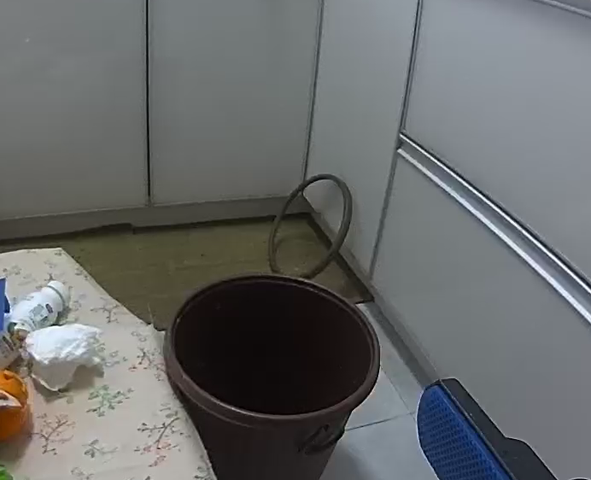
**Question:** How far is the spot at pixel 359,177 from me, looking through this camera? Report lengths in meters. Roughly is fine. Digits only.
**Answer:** 1.10

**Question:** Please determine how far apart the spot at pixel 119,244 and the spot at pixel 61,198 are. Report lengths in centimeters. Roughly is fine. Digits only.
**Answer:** 18

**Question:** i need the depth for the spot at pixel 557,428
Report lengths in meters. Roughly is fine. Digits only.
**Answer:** 0.61

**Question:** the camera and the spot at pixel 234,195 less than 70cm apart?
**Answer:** No.

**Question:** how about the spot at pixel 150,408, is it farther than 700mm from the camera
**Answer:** No.

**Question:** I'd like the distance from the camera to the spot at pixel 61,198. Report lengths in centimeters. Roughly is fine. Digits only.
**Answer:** 116

